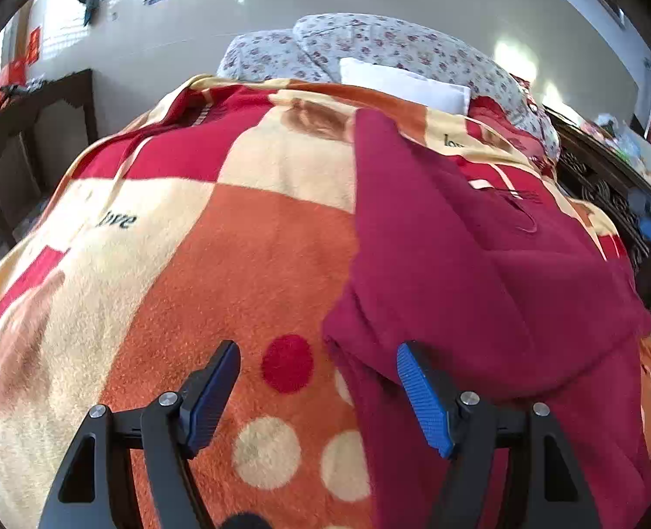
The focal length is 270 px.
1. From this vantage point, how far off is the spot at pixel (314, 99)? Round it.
34 centimetres
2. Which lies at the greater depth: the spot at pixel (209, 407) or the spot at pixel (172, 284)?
The spot at pixel (172, 284)
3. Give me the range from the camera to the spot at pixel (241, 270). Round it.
16 centimetres
